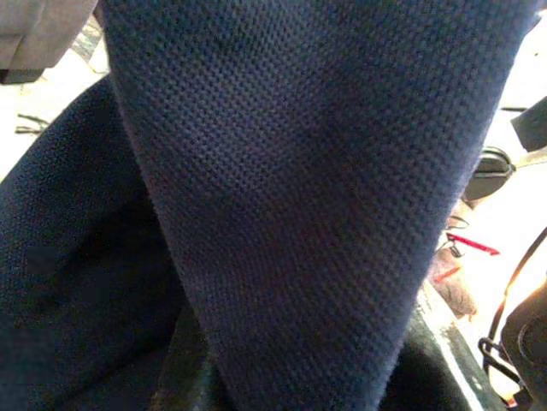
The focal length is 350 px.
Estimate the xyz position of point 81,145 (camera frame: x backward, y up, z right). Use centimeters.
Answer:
(-7.5, 1.3, -4.4)

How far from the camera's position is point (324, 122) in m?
0.056

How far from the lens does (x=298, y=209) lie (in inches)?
2.21

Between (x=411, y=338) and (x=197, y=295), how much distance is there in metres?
0.038

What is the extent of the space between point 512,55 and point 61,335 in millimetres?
107

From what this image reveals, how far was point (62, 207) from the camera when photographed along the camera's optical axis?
7.7 centimetres

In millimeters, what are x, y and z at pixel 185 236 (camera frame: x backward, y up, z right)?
(-59, -5, -16)

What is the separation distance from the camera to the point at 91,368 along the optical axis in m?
0.086

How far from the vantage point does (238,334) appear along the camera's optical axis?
2.25 inches

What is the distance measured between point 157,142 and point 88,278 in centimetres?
4.8

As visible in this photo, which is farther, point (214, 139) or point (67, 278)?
point (67, 278)

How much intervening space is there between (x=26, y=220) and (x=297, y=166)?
61 millimetres

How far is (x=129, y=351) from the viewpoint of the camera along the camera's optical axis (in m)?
0.090

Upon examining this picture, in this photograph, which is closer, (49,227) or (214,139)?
(214,139)

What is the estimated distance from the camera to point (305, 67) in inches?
2.18

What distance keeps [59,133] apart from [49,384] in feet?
0.192

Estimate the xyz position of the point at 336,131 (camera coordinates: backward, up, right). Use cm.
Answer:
(-5.5, 1.2, 0.9)

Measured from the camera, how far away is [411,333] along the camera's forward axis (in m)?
0.061

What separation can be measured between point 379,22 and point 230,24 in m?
0.023

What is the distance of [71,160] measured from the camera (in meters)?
0.075

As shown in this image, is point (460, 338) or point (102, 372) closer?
point (460, 338)
